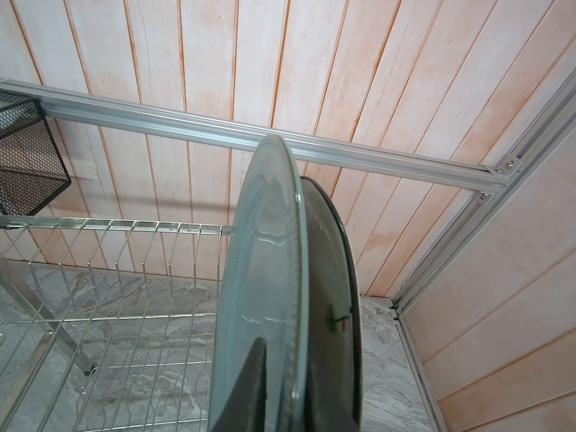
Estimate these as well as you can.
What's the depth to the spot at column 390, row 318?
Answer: 0.626 meters
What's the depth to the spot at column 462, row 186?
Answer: 0.434 meters
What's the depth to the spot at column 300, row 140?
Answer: 0.384 meters
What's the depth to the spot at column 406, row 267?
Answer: 0.626 meters
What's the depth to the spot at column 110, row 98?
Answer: 0.367 meters
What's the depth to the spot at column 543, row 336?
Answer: 0.385 meters
